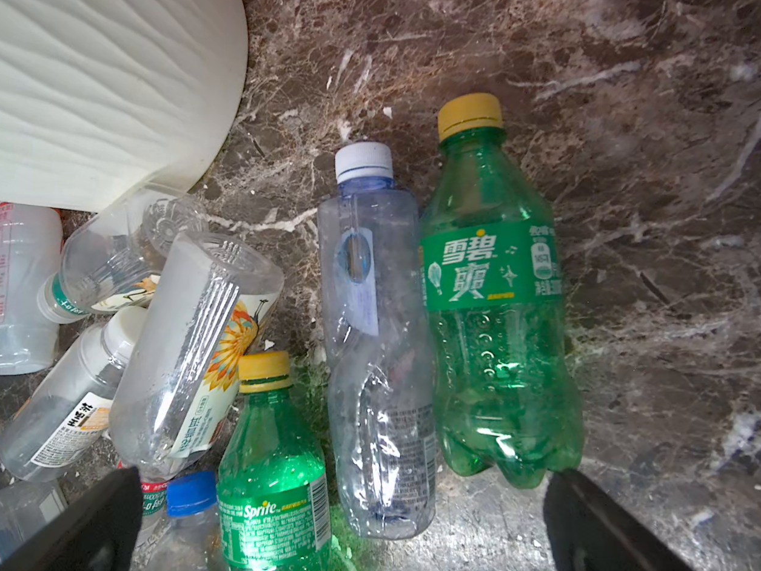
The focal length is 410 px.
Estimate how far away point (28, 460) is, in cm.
29.8
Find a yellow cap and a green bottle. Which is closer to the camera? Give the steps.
Yellow cap: pixel (469, 112), depth ≈ 19.3 cm
Green bottle: pixel (509, 418), depth ≈ 16.4 cm
Depths: 16.4 < 19.3
Answer: green bottle
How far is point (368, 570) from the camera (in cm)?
24.1
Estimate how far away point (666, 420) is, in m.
0.19
